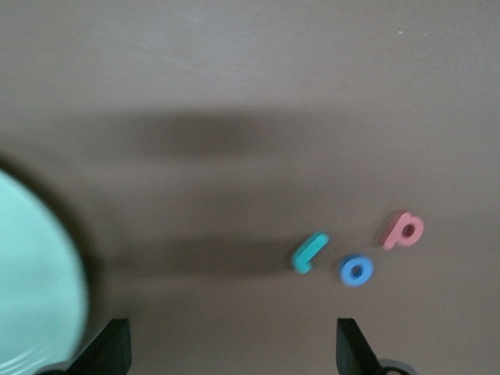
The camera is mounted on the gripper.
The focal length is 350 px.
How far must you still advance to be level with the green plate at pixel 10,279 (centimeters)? 7.0
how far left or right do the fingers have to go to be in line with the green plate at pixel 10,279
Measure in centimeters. left: 15.6
